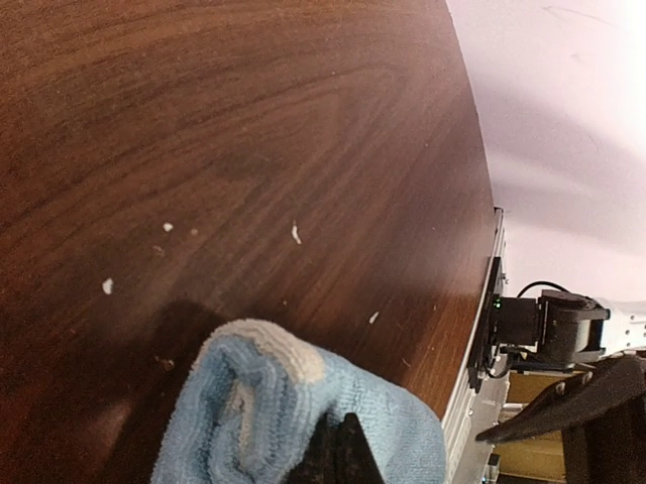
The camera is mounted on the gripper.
Question: The surface at [365, 344] nearer to the lens than the blue towel near [288, 408]?
A) No B) Yes
Answer: A) No

Question: Could you check which is nearer to the camera, the surface at [50, 255] or the surface at [598, 200]?
A) the surface at [50, 255] B) the surface at [598, 200]
Answer: A) the surface at [50, 255]

Question: the surface at [318, 166] or the surface at [450, 22] nearer to camera
A) the surface at [318, 166] B) the surface at [450, 22]
Answer: A) the surface at [318, 166]

